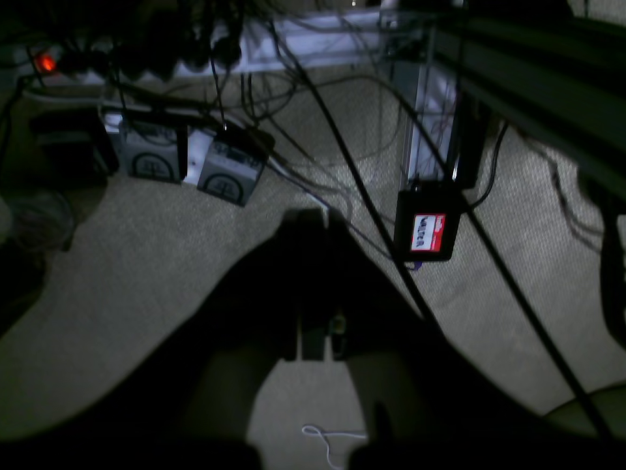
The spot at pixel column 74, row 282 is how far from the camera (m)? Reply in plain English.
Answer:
The camera sees the spot at pixel column 74, row 282 at a depth of 0.706m.
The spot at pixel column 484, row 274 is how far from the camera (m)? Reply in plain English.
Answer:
The camera sees the spot at pixel column 484, row 274 at a depth of 0.693m.
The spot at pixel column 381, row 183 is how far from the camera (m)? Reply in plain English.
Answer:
The camera sees the spot at pixel column 381, row 183 at a depth of 0.599m.
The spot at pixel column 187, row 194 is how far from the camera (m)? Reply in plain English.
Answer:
The camera sees the spot at pixel column 187, row 194 at a depth of 0.601m.
